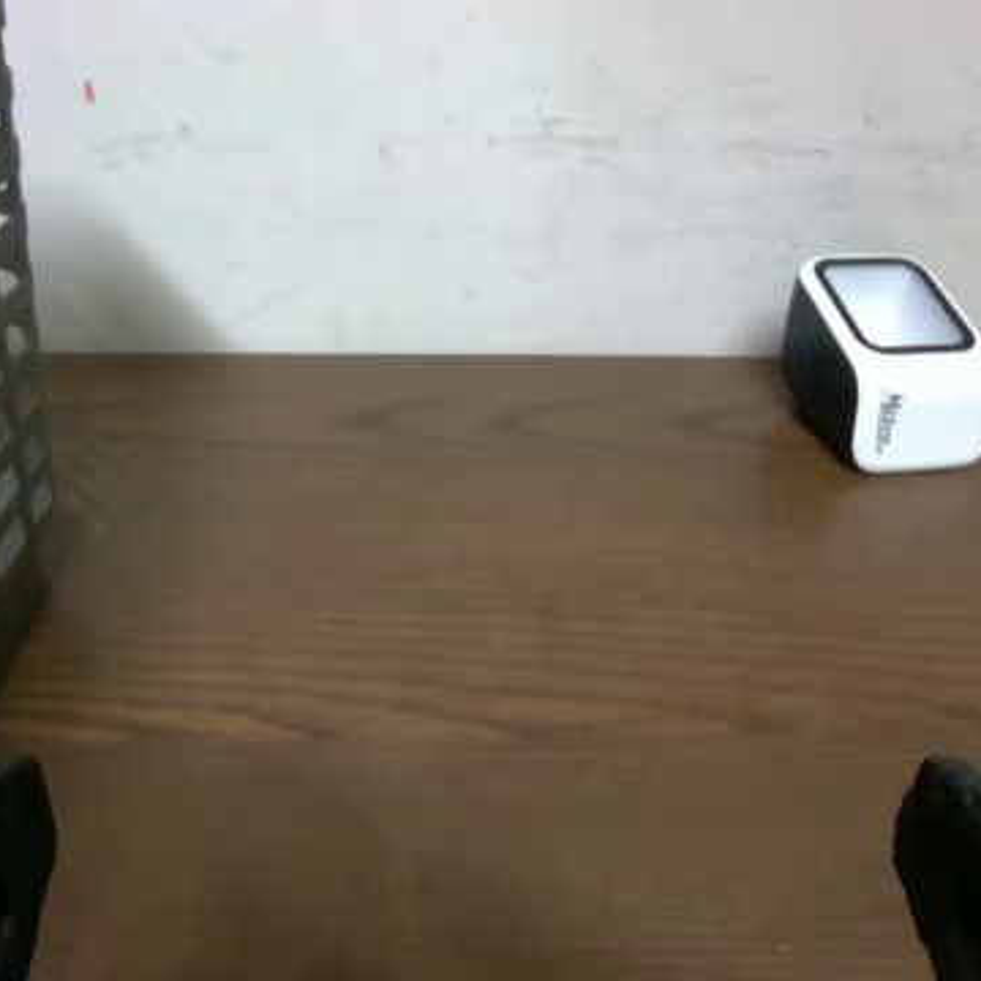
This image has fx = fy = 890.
How far must I translate sideways so my jaws align with the scanner?
Options: left: 0.220 meters | right: 0.220 meters
right: 0.220 meters
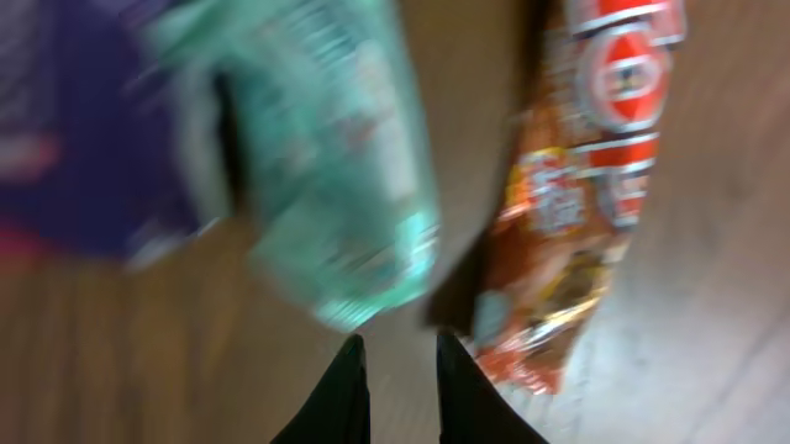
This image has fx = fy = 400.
How far must I translate sideways so my jaws align with the glossy red snack packet at <580, 185>?
Options: left: 0.066 meters | right: 0.066 meters
right: 0.066 meters
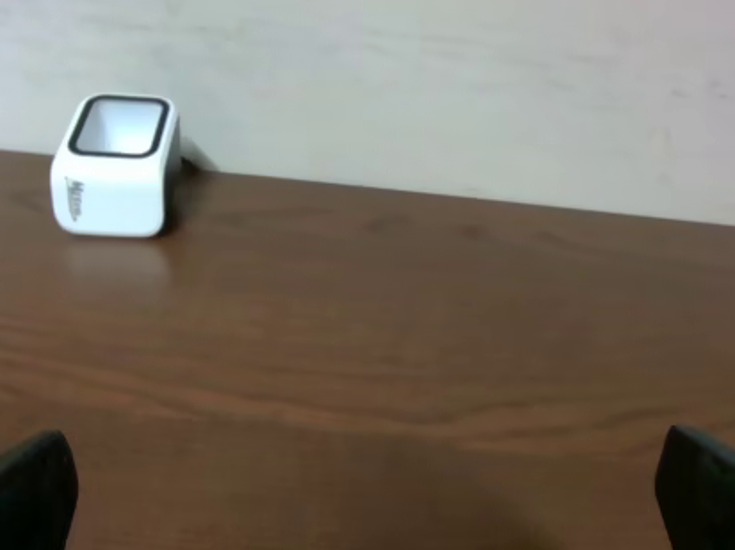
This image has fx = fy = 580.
How far must I translate sideways so my jaws align with the scanner?
Options: right: 0.192 meters | left: 0.192 meters
left: 0.192 meters
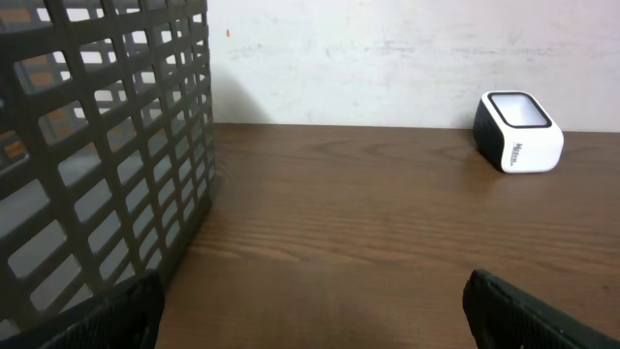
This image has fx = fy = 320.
How far must I translate sideways so my jaws align with the grey basket at <108, 145>?
Options: left: 0.114 meters | right: 0.114 meters
left: 0.114 meters
